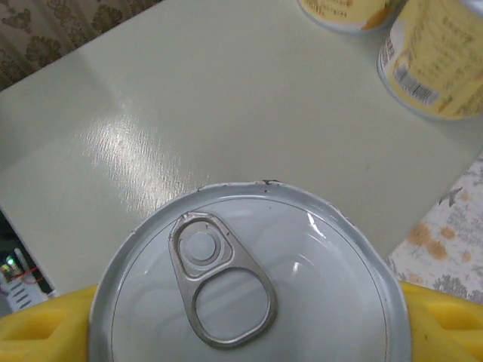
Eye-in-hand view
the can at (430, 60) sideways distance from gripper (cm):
9.3 to the right
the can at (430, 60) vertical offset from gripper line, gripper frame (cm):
6.5 up
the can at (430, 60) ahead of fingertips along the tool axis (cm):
8.7
